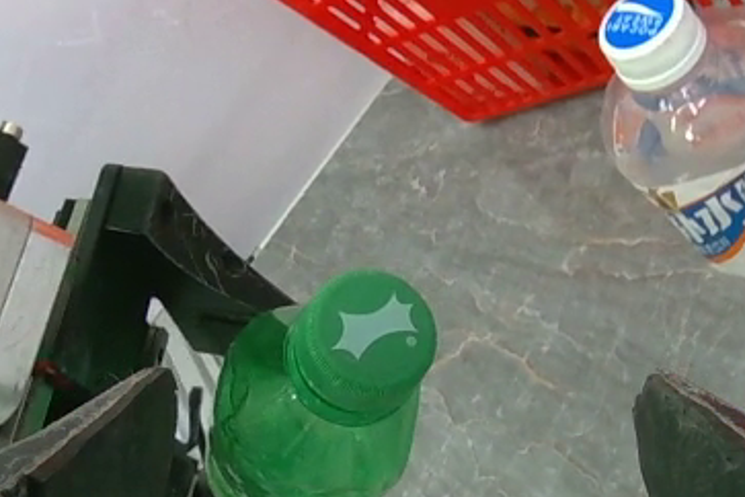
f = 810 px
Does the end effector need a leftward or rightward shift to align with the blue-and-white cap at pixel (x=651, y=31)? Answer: Right.
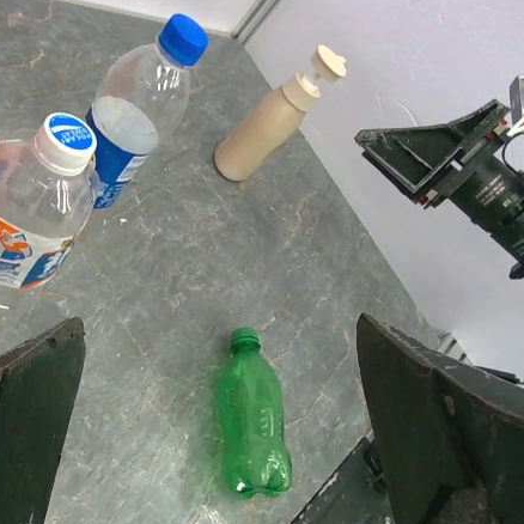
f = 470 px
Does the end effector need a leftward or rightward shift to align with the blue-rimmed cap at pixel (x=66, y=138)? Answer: Left.
